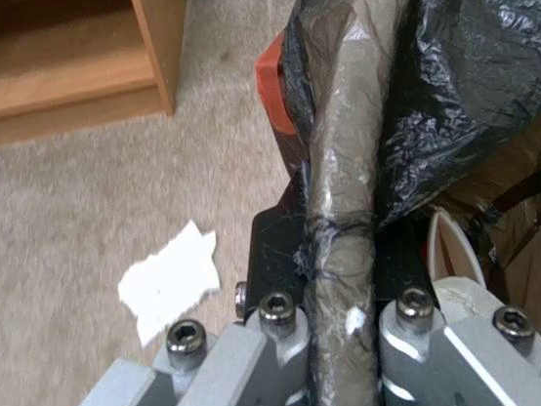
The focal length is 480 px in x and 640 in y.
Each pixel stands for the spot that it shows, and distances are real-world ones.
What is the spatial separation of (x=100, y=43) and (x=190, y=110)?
0.211 metres

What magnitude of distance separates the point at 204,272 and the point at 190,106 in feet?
0.958

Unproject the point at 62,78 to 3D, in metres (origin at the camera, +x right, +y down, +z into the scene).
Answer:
(-0.380, -0.171, 0.868)

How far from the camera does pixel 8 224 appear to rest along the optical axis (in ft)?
2.601

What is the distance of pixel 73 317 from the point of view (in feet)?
2.240

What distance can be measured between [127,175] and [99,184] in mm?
49

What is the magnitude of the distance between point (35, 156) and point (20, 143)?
5.0 centimetres

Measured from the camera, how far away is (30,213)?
2.620 feet

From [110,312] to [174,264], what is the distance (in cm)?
9.8

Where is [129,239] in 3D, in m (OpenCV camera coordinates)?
(-0.215, 0.041, 0.740)

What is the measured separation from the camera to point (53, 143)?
881 mm

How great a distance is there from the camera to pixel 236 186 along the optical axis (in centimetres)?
76.0

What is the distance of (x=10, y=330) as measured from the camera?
688 millimetres

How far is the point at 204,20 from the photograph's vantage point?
1021 millimetres

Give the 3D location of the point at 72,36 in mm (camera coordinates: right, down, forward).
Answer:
(-390, -247, 935)

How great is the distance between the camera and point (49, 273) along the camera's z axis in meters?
0.731

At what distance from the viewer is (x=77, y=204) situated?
2.603 feet

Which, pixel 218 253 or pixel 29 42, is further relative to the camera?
pixel 29 42

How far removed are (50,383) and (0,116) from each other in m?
0.417
